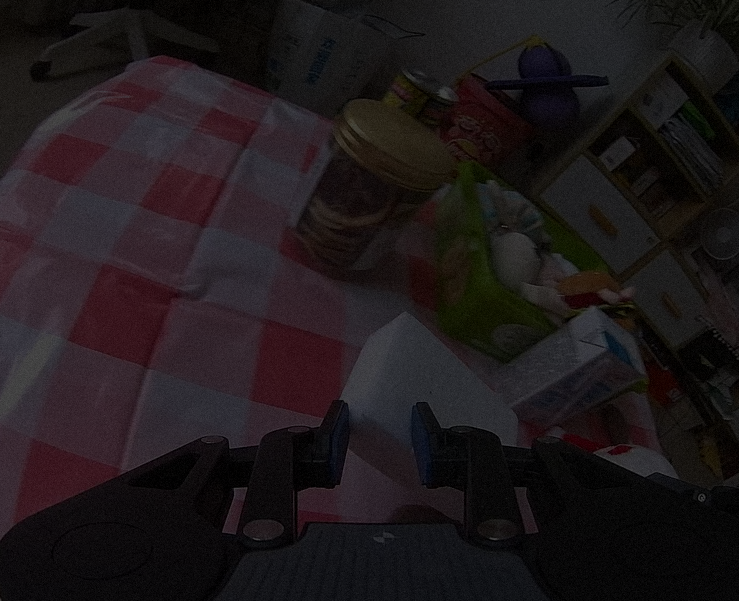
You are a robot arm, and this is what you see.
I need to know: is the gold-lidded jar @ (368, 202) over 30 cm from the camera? no
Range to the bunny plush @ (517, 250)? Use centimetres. 29 cm
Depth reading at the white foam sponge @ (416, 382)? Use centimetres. 16 cm
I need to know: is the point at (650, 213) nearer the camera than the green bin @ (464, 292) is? no
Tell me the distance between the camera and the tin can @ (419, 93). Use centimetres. 28 cm
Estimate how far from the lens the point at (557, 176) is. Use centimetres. 97 cm
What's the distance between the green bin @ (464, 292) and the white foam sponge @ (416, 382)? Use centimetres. 15 cm
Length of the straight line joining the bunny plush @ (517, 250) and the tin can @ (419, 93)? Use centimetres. 14 cm
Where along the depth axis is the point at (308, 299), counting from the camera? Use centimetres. 27 cm
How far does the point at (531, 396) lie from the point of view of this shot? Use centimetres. 27 cm
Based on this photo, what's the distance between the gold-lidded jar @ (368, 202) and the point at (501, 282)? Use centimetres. 12 cm
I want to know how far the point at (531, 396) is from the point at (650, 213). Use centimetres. 107 cm
